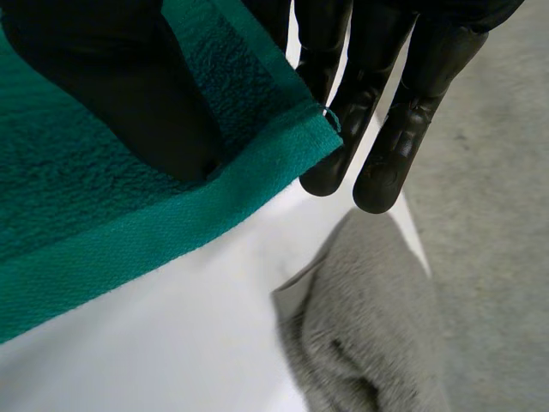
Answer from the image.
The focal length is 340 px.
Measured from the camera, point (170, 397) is 16 centimeters away.
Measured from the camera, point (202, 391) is 17 centimeters away.
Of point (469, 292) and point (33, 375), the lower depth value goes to point (33, 375).
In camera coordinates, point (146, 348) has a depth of 15 centimeters.
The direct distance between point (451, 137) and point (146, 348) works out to 52 centimeters.
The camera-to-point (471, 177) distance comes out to 52 centimeters.
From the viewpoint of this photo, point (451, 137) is 51 centimeters away.
